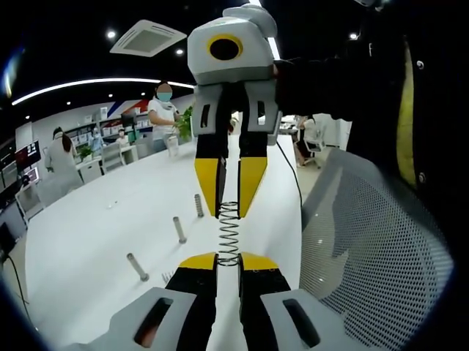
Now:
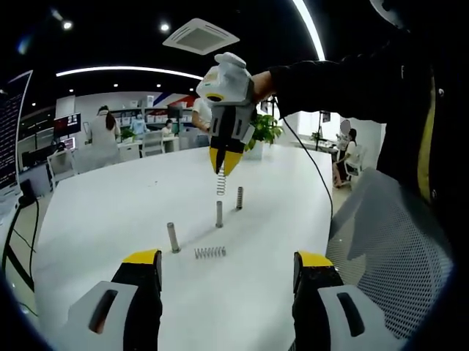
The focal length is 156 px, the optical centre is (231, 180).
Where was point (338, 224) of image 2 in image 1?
[310, 210]
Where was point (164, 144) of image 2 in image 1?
[123, 155]
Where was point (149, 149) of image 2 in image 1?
[109, 164]
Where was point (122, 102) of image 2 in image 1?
[77, 119]
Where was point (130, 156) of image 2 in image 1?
[92, 175]
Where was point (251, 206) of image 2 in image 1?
hidden
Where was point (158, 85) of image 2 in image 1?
[110, 95]
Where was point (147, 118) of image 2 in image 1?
[103, 131]
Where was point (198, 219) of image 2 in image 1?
[161, 237]
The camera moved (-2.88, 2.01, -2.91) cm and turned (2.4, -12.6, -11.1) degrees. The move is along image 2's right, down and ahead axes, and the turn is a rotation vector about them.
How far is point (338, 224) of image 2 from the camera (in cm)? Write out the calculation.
Same point in image 1: (310, 210)
Lens distortion: too large to triangulate
Depth ≈ 30.7 cm
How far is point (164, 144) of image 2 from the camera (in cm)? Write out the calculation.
Same point in image 1: (123, 155)
Lens distortion: too large to triangulate
Depth ≈ 288.2 cm
